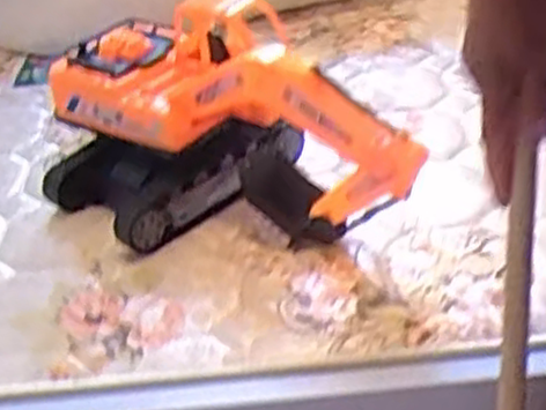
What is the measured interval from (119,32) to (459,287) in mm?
441

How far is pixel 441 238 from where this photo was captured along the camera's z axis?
0.82 m

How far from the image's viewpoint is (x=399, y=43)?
118.7 cm

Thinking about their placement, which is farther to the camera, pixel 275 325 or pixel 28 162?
pixel 28 162

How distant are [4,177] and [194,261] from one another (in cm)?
29.2

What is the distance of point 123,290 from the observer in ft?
2.65

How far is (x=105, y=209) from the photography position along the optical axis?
92.9 centimetres

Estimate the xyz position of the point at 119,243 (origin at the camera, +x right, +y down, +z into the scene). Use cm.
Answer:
(-15.2, 3.8, 86.2)

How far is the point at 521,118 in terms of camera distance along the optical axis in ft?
1.83

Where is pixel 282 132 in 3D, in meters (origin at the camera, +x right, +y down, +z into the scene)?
(0.010, -0.077, 0.925)

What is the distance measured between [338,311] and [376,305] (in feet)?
0.11

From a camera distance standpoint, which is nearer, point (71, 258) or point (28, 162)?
point (71, 258)

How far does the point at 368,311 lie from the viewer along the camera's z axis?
0.74 metres

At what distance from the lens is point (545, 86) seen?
21.75 inches

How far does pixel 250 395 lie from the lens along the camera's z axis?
67.7 cm

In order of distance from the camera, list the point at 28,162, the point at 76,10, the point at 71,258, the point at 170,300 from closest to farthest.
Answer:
the point at 170,300
the point at 71,258
the point at 28,162
the point at 76,10

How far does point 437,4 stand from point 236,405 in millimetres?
869

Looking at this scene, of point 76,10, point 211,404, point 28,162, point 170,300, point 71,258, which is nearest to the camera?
point 211,404

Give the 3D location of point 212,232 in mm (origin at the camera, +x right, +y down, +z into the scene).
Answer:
(-61, 28, 876)

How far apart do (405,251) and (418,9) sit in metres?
0.61

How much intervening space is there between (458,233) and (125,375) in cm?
33.7

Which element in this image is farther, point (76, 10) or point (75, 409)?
point (76, 10)

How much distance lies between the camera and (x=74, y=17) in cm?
121.3
